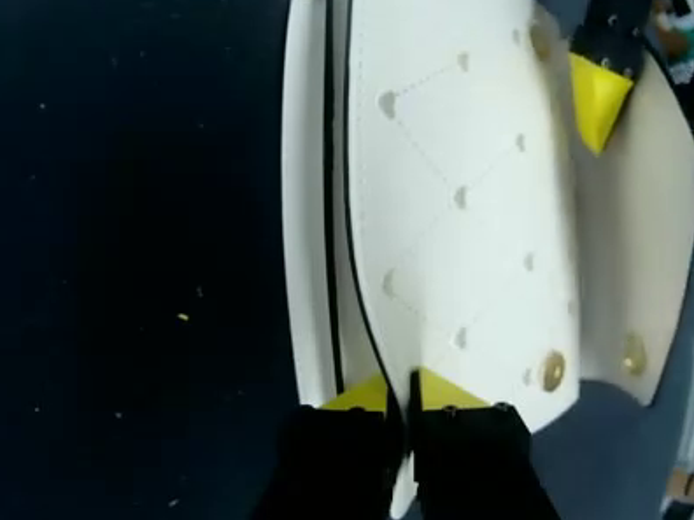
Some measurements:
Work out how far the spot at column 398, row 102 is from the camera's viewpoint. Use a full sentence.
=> The spot at column 398, row 102 sits 4.1 in from the camera.
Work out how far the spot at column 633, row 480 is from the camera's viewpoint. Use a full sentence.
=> The spot at column 633, row 480 sits 9.9 in from the camera.
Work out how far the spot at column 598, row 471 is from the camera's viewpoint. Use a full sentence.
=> The spot at column 598, row 471 sits 8.5 in from the camera.
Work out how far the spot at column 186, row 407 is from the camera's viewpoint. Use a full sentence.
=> The spot at column 186, row 407 sits 4.5 in from the camera.
